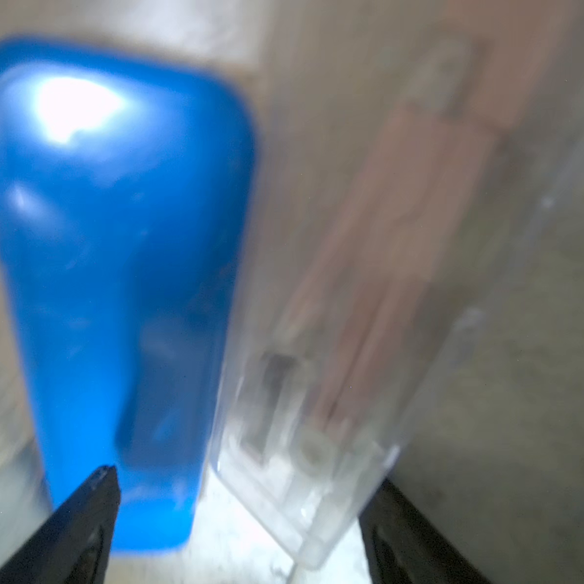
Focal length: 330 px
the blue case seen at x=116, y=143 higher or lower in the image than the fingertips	Higher.
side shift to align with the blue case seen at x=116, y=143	1.1 inches left.
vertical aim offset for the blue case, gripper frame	3.3 inches up.
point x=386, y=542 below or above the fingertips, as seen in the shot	Below.
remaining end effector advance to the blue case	0.4 inches.
